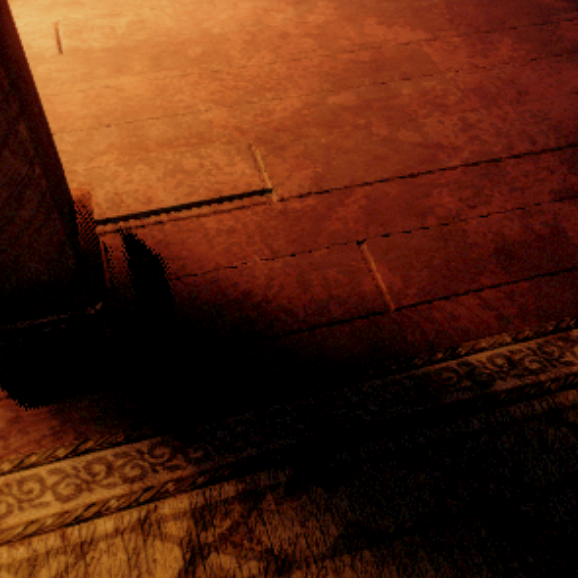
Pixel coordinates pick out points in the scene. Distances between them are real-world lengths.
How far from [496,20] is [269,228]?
1528mm

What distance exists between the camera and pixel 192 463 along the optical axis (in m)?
1.35

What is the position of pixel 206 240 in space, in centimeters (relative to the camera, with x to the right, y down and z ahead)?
(-24, -14, 182)

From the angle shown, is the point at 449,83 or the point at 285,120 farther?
the point at 449,83

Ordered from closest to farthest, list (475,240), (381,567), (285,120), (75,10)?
(381,567) → (475,240) → (285,120) → (75,10)

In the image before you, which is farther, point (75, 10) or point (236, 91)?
point (75, 10)

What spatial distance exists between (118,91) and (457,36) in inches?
53.3

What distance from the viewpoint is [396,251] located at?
1811mm

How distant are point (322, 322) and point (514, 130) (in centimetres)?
108

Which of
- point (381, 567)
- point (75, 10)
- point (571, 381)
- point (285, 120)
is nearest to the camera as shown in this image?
point (381, 567)

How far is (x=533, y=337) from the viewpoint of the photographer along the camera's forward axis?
160 cm

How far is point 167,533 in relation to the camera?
124 cm

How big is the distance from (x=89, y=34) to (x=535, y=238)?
1861 millimetres

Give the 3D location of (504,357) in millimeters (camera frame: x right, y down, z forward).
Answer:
(534, 173, 1552)

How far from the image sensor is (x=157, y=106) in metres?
2.23

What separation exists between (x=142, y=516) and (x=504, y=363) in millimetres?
920

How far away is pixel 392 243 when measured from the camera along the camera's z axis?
6.01 feet

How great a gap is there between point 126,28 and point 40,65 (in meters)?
0.39

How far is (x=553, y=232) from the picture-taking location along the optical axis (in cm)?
188

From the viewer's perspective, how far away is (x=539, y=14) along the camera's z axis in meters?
2.70

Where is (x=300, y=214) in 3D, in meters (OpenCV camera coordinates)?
(0.04, -0.22, 1.90)

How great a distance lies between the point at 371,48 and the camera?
2503 mm

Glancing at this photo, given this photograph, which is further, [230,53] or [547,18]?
[547,18]
